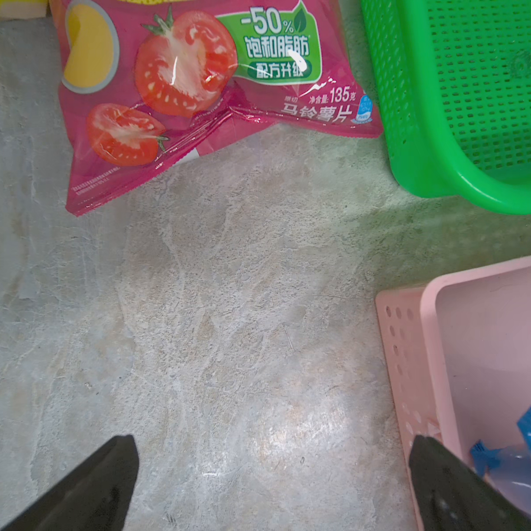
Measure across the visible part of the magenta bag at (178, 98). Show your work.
Physical size ≈ 16.5 cm
Endpoints: (61, 108), (356, 84)
Size in pixels = sqrt((356 - 61)^2 + (108 - 84)^2) = 296 px
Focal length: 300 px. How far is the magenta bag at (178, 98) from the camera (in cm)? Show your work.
Depth = focal length * physical size / size in pixels = 300 * 16.5 / 296 = 16.7 cm
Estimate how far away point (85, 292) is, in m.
0.220
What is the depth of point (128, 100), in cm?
15.5
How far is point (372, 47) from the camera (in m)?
0.247
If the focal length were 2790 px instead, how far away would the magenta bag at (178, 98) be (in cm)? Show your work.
Depth = focal length * physical size / size in pixels = 2790 * 16.5 / 296 = 155.5 cm
